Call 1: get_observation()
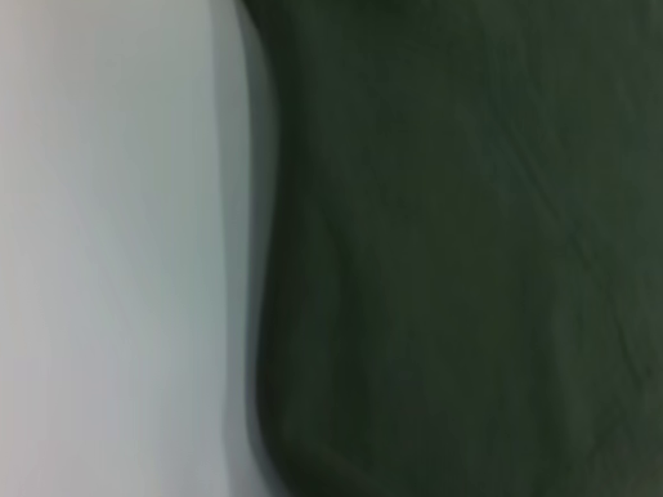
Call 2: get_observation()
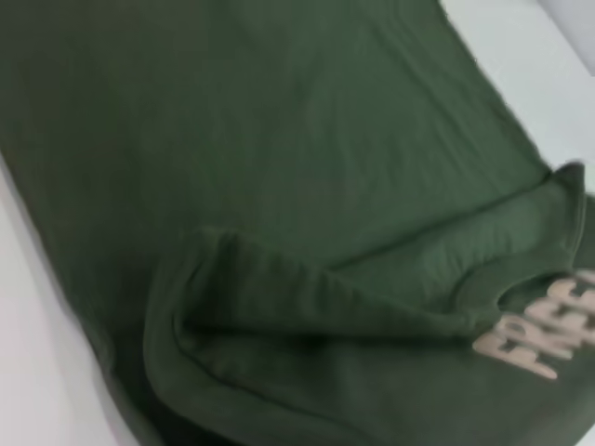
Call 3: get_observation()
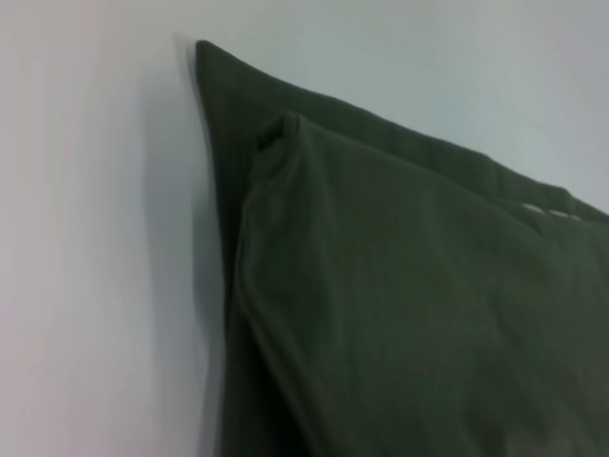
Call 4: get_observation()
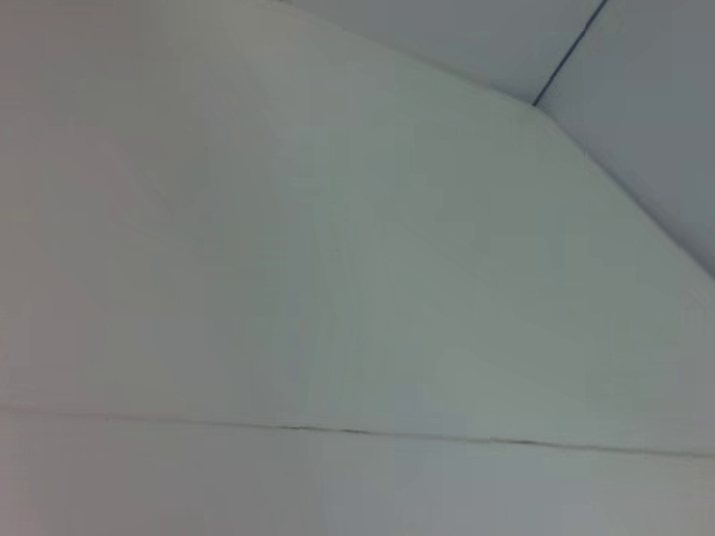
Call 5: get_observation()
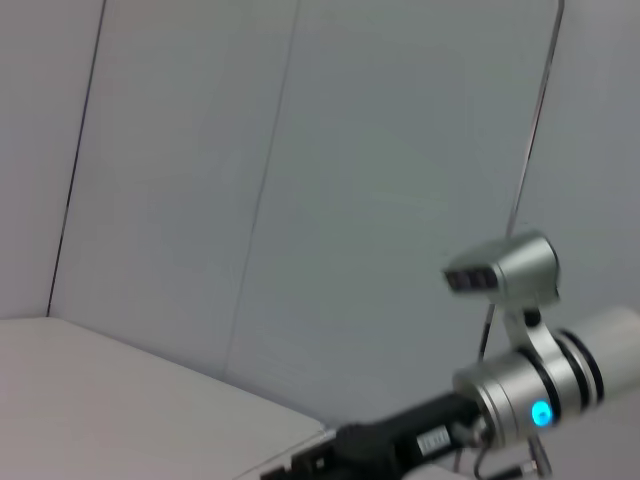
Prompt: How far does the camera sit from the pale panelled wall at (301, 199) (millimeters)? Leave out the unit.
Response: 906

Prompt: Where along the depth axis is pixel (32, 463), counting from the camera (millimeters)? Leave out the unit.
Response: 589

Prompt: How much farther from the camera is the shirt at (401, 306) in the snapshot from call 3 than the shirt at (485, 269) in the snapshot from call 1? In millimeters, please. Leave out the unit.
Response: 57

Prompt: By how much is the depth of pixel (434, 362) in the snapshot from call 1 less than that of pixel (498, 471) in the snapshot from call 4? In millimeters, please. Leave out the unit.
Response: 207

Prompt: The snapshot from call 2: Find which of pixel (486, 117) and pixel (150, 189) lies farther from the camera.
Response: pixel (486, 117)

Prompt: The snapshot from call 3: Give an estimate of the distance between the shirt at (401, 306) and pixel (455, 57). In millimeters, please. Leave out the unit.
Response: 256

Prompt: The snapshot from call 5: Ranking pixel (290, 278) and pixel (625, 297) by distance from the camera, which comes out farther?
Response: pixel (290, 278)

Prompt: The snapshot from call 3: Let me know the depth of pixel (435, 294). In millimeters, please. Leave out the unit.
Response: 325

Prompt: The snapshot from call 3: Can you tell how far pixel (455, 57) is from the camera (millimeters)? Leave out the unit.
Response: 471

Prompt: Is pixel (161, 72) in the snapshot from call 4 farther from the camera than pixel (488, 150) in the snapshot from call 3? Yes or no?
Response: Yes.

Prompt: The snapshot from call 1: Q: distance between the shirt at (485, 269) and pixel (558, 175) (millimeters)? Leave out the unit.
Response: 60

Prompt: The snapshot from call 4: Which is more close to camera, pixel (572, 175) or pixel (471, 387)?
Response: pixel (471, 387)

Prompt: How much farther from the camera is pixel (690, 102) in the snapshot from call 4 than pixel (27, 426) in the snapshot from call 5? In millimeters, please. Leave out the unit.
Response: 278

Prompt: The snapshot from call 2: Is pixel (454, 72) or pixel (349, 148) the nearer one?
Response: pixel (349, 148)

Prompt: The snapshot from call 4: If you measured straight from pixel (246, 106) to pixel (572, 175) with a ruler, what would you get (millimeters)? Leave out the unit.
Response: 423

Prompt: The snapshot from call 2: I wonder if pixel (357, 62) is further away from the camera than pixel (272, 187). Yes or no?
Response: Yes.

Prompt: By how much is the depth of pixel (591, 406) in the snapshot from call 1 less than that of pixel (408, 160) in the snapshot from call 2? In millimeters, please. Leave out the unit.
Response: 207

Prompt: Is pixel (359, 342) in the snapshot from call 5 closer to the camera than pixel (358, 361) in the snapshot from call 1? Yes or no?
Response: No.

